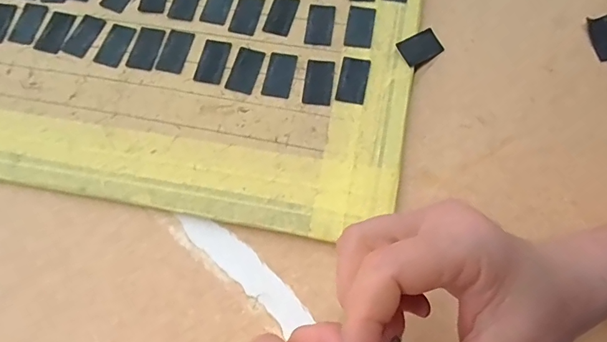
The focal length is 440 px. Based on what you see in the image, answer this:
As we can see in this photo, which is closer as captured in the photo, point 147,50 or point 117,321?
point 117,321

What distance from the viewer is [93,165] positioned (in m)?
0.351

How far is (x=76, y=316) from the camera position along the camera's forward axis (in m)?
0.320

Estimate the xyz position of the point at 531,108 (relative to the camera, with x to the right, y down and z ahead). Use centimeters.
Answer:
(18.5, -5.1, 35.8)

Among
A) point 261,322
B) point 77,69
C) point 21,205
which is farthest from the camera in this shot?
point 77,69

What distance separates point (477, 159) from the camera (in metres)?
0.346

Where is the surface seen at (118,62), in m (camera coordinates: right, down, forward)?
(-0.160, -0.094, 0.382)

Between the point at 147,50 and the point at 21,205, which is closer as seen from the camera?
the point at 21,205

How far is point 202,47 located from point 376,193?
19.7 cm

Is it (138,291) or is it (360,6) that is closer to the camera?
(138,291)

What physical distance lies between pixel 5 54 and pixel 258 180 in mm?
259

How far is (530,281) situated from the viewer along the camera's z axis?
191mm

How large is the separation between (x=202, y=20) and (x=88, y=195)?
0.179 m

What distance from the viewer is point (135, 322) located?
31.7 cm

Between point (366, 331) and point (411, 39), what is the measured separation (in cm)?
27.6

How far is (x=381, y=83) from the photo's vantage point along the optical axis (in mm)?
363

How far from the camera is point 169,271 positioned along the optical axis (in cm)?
32.8

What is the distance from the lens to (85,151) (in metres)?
0.355

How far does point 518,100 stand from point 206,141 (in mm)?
257

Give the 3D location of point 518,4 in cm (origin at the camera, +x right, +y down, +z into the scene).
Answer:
(19.5, -15.0, 39.9)

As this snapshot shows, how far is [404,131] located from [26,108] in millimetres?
315

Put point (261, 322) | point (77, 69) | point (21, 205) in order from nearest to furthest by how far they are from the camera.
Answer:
1. point (261, 322)
2. point (21, 205)
3. point (77, 69)

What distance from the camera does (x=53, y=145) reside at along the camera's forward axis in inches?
14.11
